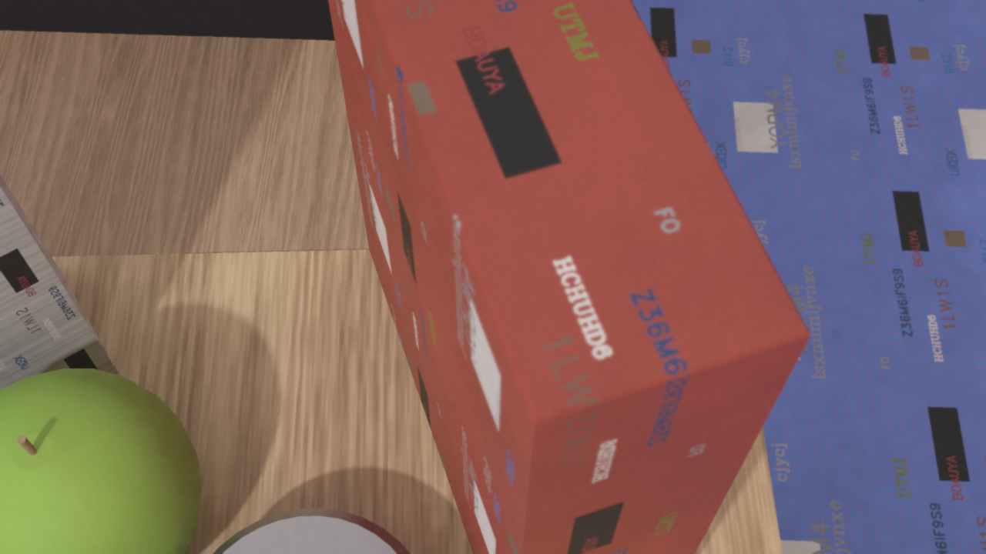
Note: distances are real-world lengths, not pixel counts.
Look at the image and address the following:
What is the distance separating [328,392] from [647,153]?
0.238m

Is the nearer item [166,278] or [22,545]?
[22,545]

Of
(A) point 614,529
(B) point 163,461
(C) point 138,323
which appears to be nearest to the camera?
(A) point 614,529

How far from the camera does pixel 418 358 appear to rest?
1.342 ft

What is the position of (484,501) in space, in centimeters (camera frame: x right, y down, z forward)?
(-0.3, 6.5, 33.8)

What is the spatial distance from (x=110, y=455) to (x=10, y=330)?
0.065m

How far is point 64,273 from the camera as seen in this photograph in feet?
1.574

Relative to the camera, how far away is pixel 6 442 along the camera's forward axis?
361 millimetres

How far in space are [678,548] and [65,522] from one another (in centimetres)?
18.3

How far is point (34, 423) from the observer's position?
0.364m

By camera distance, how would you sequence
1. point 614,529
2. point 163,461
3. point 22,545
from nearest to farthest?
1. point 614,529
2. point 22,545
3. point 163,461

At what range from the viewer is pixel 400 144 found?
0.948 ft

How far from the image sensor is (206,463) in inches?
17.30

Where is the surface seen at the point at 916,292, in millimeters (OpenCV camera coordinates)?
(446, 16, 1240)

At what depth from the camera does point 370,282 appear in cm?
47.8

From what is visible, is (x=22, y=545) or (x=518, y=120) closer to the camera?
(x=518, y=120)

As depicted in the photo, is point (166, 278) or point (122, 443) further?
point (166, 278)

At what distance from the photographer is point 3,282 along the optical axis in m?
0.375

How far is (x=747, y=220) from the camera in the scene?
0.240 meters

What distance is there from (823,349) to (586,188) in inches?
40.09

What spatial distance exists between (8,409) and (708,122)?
1.080 m

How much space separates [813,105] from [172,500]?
3.699ft

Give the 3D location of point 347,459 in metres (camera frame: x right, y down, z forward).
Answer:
(-0.054, 0.069, 0.441)
